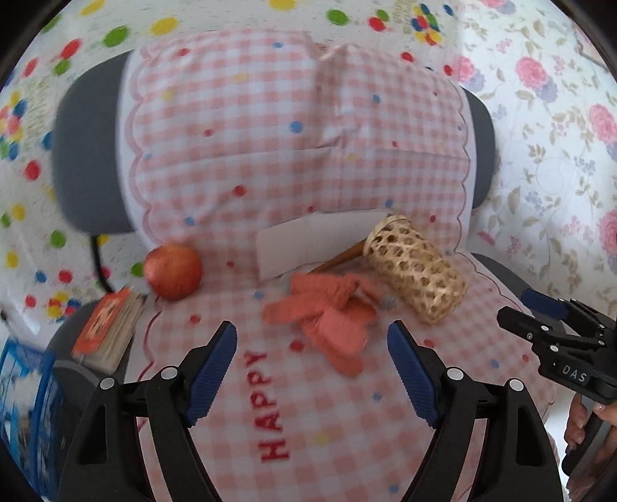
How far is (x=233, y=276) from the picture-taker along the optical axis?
12.78 inches

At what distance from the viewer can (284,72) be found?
8.19 inches

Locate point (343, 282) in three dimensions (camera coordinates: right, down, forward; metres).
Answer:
(0.033, 0.019, 0.233)

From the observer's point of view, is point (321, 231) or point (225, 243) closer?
point (225, 243)

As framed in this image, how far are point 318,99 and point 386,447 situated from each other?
0.36m

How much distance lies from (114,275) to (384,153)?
1.916 feet

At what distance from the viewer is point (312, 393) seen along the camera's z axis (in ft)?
0.60

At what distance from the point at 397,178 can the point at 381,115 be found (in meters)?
0.10

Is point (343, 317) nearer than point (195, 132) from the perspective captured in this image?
Yes

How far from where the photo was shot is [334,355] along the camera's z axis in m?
0.20

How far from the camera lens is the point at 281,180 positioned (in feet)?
0.88

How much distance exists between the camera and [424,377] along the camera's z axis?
7.0 cm

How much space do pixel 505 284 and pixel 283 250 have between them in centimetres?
41.2

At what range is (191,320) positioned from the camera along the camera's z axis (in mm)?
247

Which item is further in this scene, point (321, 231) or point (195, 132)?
point (321, 231)

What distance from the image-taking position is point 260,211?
0.928 feet

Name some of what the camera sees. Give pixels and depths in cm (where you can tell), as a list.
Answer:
- pink checked cloth [347,425]: 15.8 cm
- crumpled orange cloth [328,313]: 19.9 cm
- white card [305,243]: 33.3 cm
- small orange book [110,328]
- brown stick [339,259]: 33.2 cm
- orange-red fruit [174,270]: 25.4 cm

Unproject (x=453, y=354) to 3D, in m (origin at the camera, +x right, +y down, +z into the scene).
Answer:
(0.164, 0.105, 0.224)
